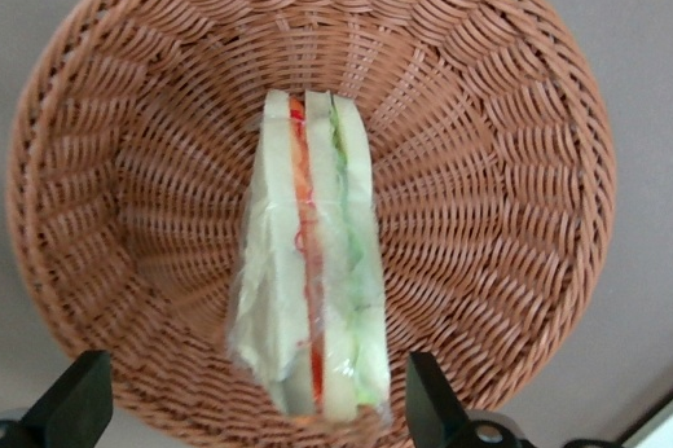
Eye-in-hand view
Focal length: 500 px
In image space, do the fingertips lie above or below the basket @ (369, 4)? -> Below.
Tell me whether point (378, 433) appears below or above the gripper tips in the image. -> Below.
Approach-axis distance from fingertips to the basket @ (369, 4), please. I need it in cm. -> 10.0 centimeters.
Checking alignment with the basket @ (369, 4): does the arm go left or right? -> Right.
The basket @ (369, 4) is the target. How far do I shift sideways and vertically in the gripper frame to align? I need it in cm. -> Right: 4.6 centimeters, up: 13.1 centimeters.
